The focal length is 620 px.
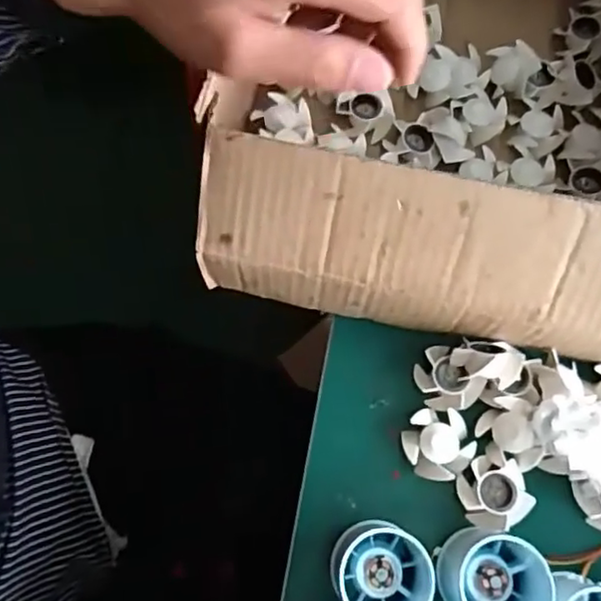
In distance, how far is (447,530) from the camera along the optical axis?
402mm

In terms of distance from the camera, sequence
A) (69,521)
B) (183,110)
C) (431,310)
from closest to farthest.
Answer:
(431,310) < (69,521) < (183,110)

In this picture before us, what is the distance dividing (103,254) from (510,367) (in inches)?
21.95

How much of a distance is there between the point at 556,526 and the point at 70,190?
605 millimetres

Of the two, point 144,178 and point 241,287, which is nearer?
point 241,287

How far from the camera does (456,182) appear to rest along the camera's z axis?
1.118ft

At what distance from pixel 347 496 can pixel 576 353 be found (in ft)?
0.581

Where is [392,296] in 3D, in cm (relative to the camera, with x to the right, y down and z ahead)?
(5.8, -0.4, 38.9)

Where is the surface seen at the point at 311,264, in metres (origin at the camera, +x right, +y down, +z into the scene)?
(0.007, -0.023, 0.380)

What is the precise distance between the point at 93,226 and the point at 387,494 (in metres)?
0.518

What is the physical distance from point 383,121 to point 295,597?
33.0 centimetres

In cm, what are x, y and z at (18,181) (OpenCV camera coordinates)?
(-32.1, -13.8, 70.9)

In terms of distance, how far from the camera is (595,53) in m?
0.484

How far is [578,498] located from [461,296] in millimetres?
152

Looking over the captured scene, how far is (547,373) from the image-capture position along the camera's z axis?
405 mm

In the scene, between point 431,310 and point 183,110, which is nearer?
point 431,310

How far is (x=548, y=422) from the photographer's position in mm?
384

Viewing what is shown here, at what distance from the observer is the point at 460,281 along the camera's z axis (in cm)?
36.8

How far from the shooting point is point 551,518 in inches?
15.81

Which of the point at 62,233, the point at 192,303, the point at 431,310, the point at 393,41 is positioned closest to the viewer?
the point at 393,41

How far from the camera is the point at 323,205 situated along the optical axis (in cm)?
35.8

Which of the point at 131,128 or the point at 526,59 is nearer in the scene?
the point at 526,59

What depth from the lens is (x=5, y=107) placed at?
0.642 m
